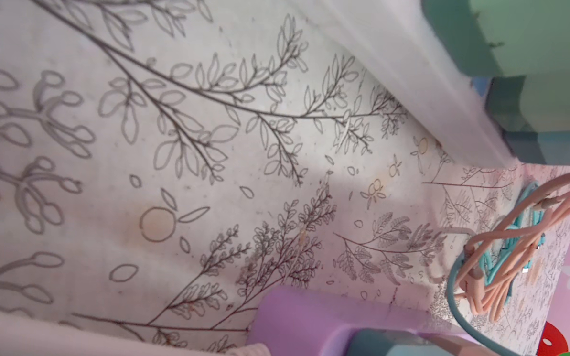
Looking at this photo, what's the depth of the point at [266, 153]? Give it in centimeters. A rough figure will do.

10 centimeters

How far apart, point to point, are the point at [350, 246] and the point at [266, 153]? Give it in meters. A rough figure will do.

0.06 meters

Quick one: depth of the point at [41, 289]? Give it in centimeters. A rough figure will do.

7 centimeters

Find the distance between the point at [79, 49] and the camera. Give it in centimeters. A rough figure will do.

7 centimeters

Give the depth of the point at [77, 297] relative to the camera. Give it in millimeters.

71 millimeters

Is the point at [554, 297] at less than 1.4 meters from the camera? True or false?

true

